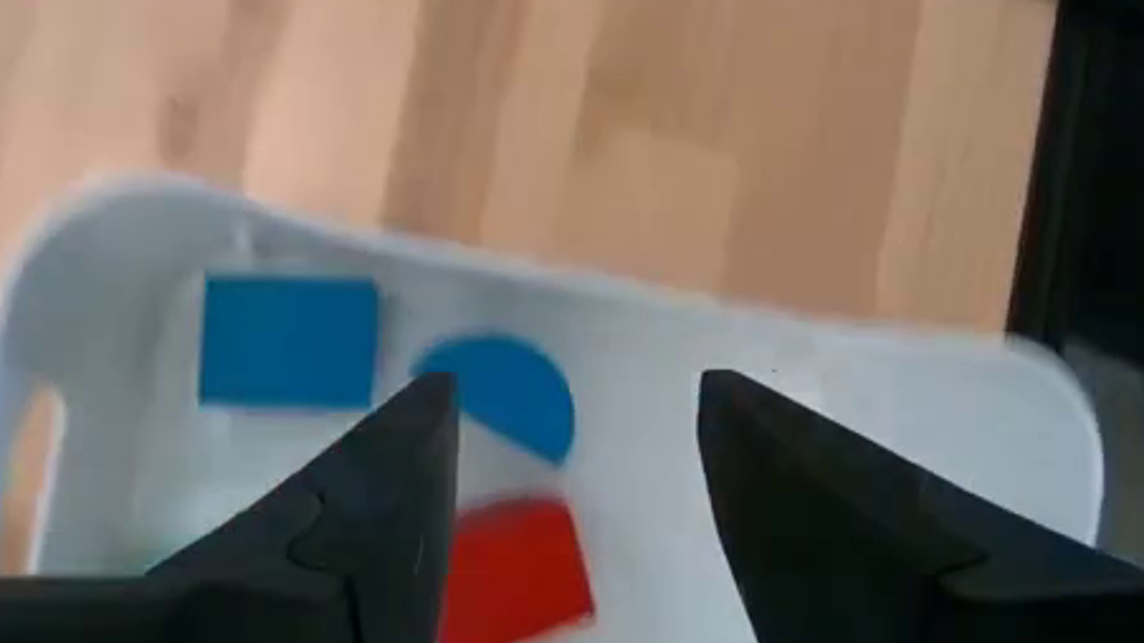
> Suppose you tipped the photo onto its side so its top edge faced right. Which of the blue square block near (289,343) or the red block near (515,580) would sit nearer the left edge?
The red block.
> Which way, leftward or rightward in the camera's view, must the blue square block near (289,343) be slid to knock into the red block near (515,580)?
Rightward.
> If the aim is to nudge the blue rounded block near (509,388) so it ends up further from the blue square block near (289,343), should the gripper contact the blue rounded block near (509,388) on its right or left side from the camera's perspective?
Left.
